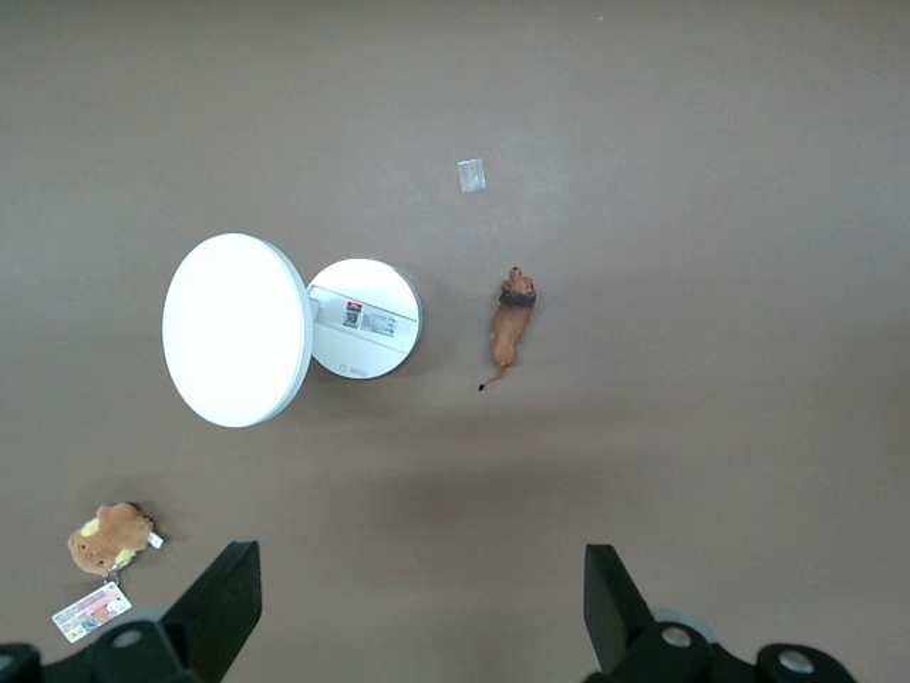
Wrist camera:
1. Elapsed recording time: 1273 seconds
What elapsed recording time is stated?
The stated elapsed recording time is 1273 seconds.
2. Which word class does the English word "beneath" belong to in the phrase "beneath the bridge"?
In that phrase, "beneath" is a preposition.
3. In this image, how far are the gripper's fingertips from the lion statue at (x=509, y=325)? Tell me briefly.
Close to 0.375 m.
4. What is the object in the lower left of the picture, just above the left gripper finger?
It is a small brown plush toy with a printed tag attached.
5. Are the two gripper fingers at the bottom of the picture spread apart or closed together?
The two gripper fingers are spread apart.
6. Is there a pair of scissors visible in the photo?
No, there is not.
7. What's the distance from the claw tips to the white disc stand at (x=364, y=315)? Tell me briefly.
0.393 m in a straight line.
